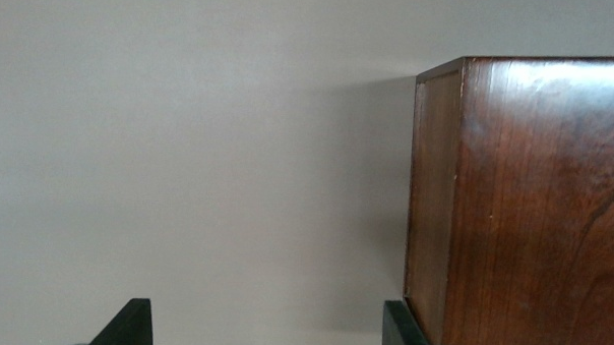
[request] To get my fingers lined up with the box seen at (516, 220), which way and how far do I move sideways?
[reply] 9.0in right
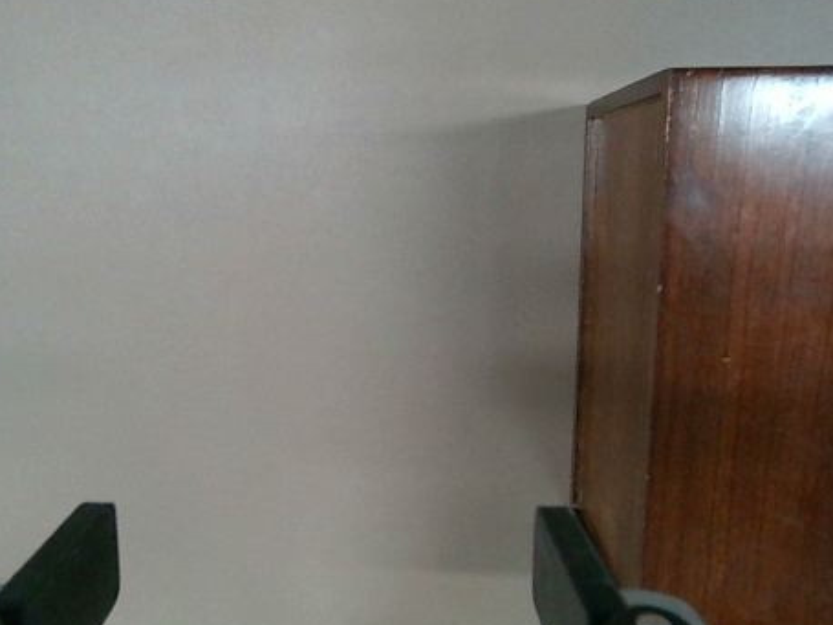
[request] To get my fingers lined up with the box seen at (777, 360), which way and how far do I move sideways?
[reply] 8.9in right
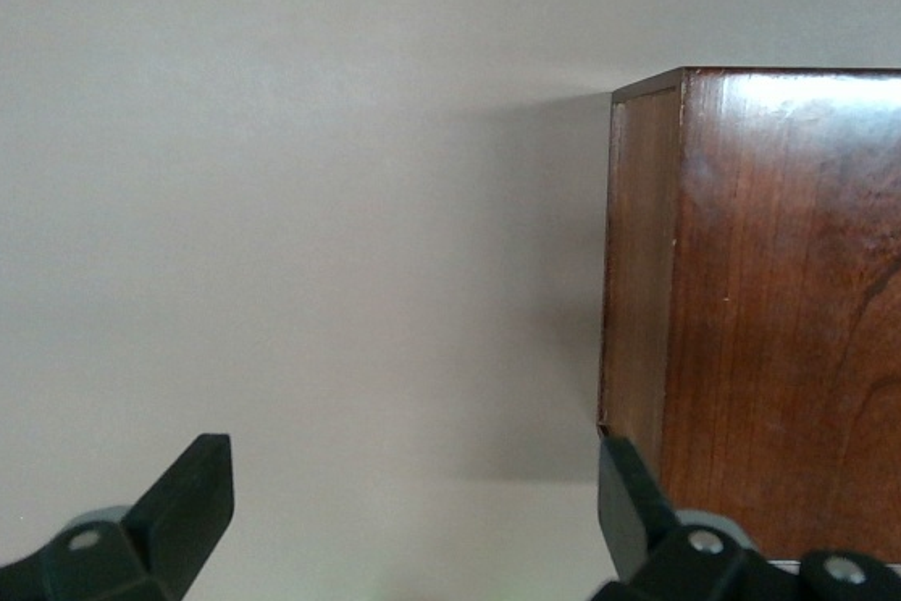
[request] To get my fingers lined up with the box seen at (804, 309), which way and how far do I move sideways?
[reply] 9.6in right
